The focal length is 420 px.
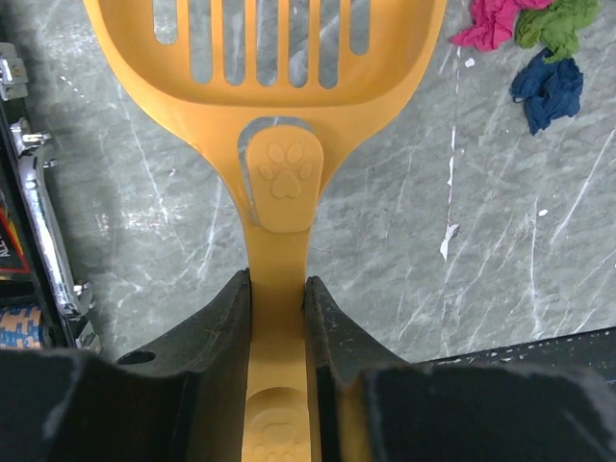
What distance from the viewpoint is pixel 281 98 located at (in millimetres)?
126

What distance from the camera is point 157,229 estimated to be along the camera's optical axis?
0.292 m

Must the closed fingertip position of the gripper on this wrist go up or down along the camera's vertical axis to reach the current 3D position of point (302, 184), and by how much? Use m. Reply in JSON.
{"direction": "up", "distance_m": 0.032}

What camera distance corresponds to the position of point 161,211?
11.32 inches

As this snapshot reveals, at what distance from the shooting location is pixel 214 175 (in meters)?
0.285

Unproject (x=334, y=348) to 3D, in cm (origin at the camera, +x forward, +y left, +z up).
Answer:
(8.2, -0.5, -2.3)

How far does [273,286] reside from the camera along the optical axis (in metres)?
0.131

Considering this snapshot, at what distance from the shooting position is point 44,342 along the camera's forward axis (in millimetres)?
264

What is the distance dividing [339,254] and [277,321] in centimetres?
19.4

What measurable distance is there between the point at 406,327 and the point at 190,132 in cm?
29.8

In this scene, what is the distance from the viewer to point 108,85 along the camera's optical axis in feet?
0.827

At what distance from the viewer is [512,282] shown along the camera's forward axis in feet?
1.208

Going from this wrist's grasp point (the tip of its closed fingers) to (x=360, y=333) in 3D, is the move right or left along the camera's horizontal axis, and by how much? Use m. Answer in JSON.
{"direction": "right", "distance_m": 0.021}

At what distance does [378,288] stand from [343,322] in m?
0.253

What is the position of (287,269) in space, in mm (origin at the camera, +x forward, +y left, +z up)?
(130, 7, -12)

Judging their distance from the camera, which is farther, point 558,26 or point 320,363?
point 558,26

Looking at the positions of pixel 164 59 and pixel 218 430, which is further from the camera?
pixel 164 59

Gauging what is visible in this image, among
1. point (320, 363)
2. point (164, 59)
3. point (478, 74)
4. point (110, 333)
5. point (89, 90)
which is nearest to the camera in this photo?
point (320, 363)

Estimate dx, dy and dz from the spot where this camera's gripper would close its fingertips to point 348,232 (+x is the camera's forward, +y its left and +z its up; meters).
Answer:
(0.171, -0.040, 0.017)

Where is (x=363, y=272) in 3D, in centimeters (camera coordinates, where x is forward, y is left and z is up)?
(33.6, -4.4, -3.4)

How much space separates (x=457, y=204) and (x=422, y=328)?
116mm

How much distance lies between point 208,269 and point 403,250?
0.154m

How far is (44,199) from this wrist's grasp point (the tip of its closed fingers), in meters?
0.148

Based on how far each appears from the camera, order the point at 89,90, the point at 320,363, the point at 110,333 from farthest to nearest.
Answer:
the point at 110,333 → the point at 89,90 → the point at 320,363

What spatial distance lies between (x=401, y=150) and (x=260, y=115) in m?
0.204

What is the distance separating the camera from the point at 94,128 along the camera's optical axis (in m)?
0.260

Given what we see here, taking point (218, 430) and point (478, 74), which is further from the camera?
point (478, 74)
